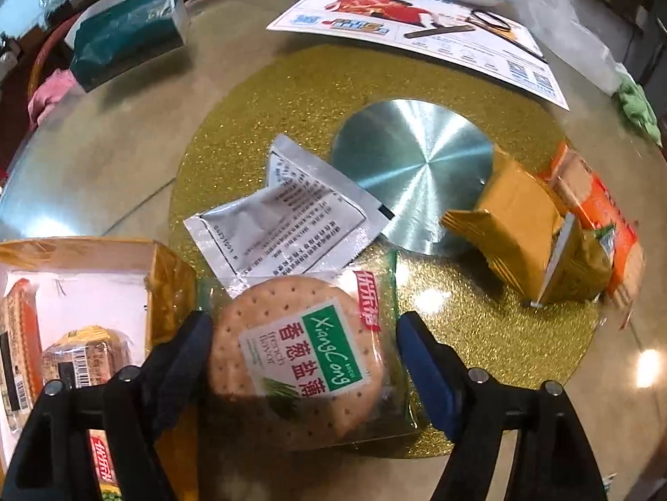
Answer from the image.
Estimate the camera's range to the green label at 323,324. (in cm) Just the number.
10.6
